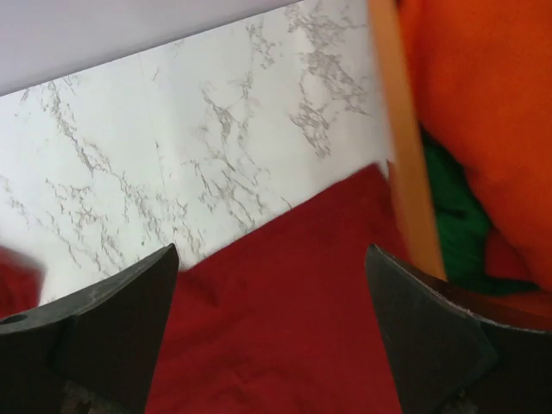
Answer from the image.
[request] How much further away from here is pixel x=83, y=31 than pixel x=66, y=329?
[reply] 20.9cm
[request] How much further away from here is pixel x=310, y=388 than pixel x=502, y=361?
[reply] 23.8cm
[request] How much further away from here is pixel x=385, y=305 than pixel x=45, y=309?
[reply] 4.2cm
[request] Estimate the camera's range to pixel x=143, y=371.
[reply] 11.2cm
[request] If you measured straight from pixel x=143, y=371 to pixel x=45, y=309 with a ruler, what would you get?
[reply] 4.3cm
